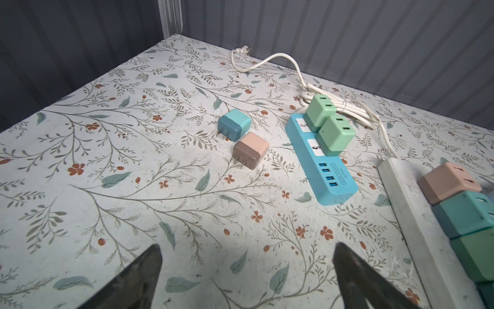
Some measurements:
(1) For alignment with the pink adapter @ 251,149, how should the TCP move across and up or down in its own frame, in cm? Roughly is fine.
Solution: right: 1 centimetre, down: 2 centimetres
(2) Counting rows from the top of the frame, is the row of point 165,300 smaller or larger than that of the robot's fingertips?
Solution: larger
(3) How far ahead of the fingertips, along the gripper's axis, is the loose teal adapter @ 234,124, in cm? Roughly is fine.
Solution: 21 centimetres
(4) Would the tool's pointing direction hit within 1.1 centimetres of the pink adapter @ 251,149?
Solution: no
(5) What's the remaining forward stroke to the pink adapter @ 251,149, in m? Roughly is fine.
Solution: 0.17 metres
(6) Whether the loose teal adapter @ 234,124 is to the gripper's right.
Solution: no
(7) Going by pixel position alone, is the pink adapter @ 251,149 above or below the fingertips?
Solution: above
